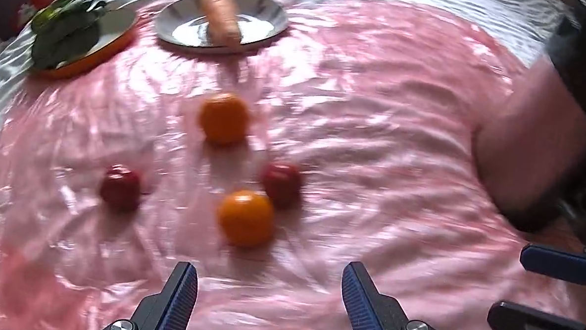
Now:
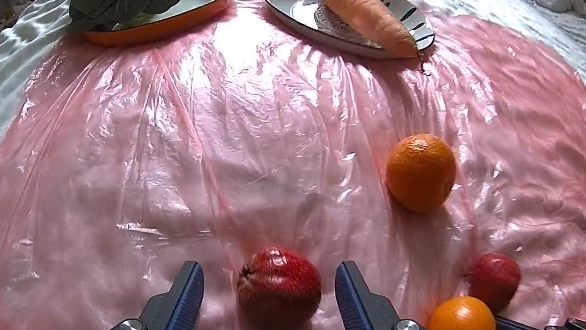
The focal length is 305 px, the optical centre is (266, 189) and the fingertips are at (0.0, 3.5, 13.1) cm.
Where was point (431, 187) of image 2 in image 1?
[225, 125]
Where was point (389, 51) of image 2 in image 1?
[228, 46]
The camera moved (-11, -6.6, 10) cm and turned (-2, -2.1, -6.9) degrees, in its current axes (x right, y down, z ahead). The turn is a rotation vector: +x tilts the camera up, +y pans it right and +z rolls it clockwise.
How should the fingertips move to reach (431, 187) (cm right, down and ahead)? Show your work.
Match in image 1: (225, 125)
Lens distortion: too large to triangulate
Depth ~ 14.7 cm
Right of the camera ~ 8.9 cm
Down from the camera ~ -0.1 cm
Offset = (right, down, depth) - fingertips = (8.9, -0.1, 14.7) - (0.0, 3.5, 13.1) = (8.9, -3.6, 1.6) cm
Between the fingers? no
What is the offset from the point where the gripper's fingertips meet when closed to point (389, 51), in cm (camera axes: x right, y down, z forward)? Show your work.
Match in image 1: (228, 46)
Lens distortion: too large to triangulate
Depth ~ 21.2 cm
Right of the camera ~ 9.8 cm
Down from the camera ~ -11.1 cm
Offset = (right, down, depth) - fingertips = (9.8, -11.1, 21.2) - (0.0, 3.5, 13.1) = (9.8, -14.6, 8.1) cm
Between the fingers? no
